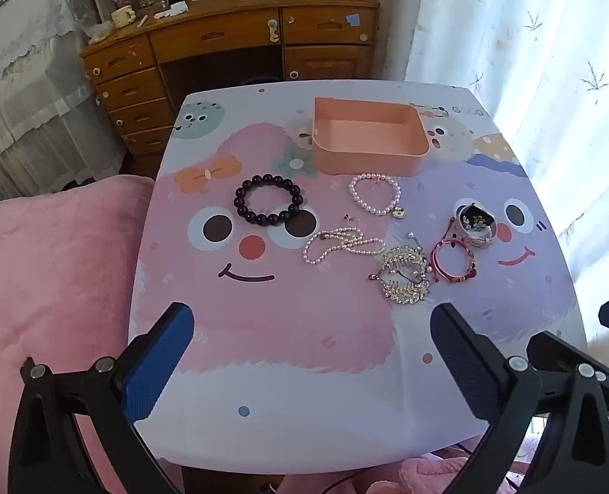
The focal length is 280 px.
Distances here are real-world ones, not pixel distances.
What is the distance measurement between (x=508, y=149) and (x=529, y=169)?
6.6 cm

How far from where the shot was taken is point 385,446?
0.246 metres

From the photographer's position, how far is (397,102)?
480mm

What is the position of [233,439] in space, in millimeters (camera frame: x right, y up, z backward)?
(-80, -217, -254)

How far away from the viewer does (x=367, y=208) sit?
14.47 inches

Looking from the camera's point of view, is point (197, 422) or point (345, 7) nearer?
point (197, 422)

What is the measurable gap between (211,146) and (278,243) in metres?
0.219

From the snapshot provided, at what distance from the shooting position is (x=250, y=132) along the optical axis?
446mm

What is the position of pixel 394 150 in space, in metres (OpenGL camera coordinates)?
(0.145, 0.154, -0.418)

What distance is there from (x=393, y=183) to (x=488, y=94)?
1.191 ft

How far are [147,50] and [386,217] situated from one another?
1.037 metres

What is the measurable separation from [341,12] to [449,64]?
430 mm

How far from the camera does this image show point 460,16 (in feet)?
1.373

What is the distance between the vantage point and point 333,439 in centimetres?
25.4

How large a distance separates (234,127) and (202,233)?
21.4cm

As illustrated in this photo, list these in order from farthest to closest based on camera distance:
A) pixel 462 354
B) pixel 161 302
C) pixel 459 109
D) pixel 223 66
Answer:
1. pixel 223 66
2. pixel 459 109
3. pixel 161 302
4. pixel 462 354

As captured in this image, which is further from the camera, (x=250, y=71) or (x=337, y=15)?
(x=250, y=71)

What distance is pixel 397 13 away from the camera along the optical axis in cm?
59.0

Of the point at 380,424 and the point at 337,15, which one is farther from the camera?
the point at 337,15

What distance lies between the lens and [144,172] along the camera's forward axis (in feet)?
3.957

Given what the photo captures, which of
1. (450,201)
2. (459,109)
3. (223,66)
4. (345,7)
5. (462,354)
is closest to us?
(462,354)

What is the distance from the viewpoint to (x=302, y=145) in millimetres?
428

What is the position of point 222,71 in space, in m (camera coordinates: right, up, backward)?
(-0.342, 0.701, -0.949)
